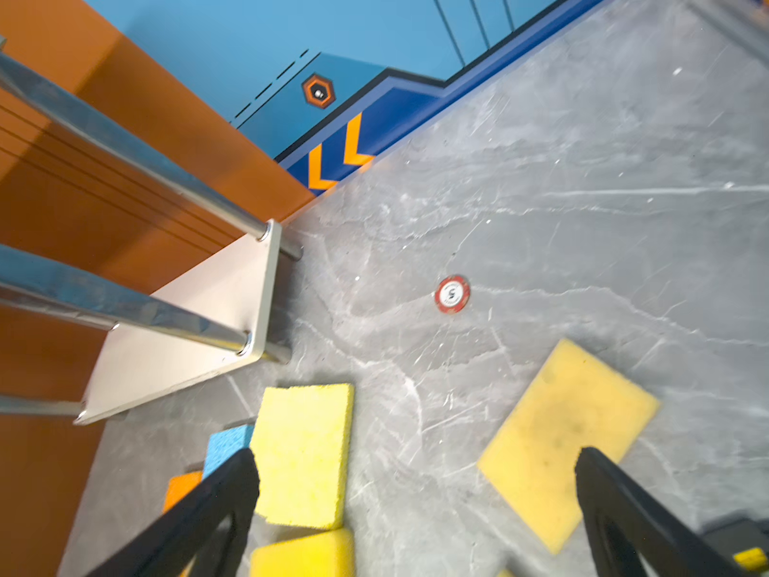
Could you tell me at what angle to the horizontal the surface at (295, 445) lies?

Around 2 degrees

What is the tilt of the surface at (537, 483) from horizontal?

Around 4 degrees

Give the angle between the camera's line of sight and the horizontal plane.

Around 46 degrees

